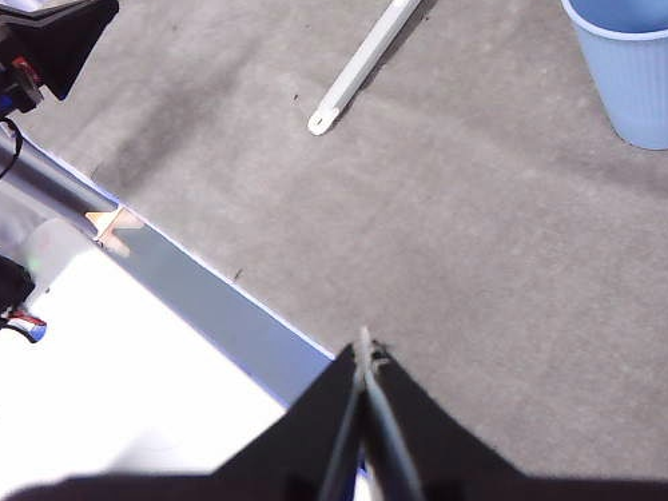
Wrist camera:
delta depth the spot at (191, 178) vs the spot at (416, 418), in inches? Digits only. Answer: 16.3
What's the depth to the spot at (313, 14), in inches? Digits only. Answer: 20.8
I want to know how far the spot at (22, 277) is from the camera. Report lengths in inches. Digits only. Answer: 20.5
How far from the spot at (152, 187) is the spot at (22, 277), in inches? Digits only. Answer: 5.1
How far into the scene is the spot at (585, 132), counting from the camera, in inches? Digits only. Answer: 14.2
